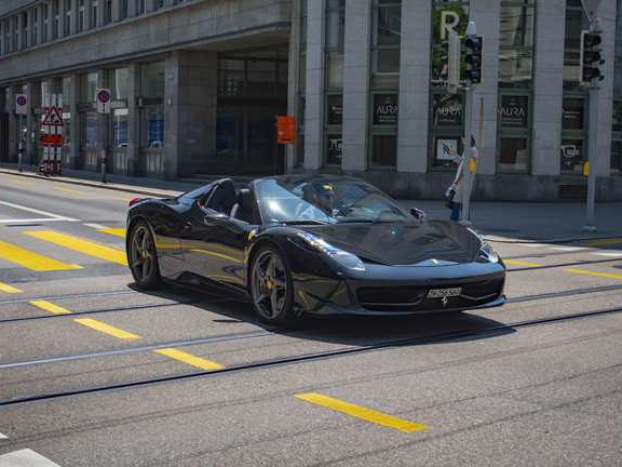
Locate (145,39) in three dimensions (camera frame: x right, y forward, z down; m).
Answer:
(-7.51, 37.60, -8.78)

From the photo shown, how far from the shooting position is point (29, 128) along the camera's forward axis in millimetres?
54985

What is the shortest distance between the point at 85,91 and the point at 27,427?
44.3 m

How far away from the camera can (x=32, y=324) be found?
696cm

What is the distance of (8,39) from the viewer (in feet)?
195

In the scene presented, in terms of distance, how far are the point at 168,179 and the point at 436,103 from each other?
47.8 feet

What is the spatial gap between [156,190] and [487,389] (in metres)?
23.6

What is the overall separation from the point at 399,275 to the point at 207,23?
28.4m

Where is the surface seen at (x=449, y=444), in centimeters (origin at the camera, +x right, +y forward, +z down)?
(66, 392, 100)

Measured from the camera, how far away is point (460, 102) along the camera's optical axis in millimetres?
24757

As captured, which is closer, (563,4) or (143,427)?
(143,427)

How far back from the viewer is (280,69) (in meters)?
36.4

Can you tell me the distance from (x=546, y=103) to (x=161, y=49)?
59.6 ft

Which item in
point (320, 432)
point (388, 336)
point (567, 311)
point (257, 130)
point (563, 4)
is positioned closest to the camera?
point (320, 432)

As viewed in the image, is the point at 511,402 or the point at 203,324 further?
the point at 203,324

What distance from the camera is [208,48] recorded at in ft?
112

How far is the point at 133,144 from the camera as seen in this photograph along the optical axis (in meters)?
38.7

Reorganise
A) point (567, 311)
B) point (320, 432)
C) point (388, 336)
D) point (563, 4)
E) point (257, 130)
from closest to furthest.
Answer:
1. point (320, 432)
2. point (388, 336)
3. point (567, 311)
4. point (563, 4)
5. point (257, 130)

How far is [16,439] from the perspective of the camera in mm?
4056

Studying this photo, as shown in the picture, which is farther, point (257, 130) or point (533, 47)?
point (257, 130)

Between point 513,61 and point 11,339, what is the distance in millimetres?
20734

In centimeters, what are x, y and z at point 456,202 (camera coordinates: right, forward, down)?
(285, 1626, -60)

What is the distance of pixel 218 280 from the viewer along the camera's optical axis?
7.56m
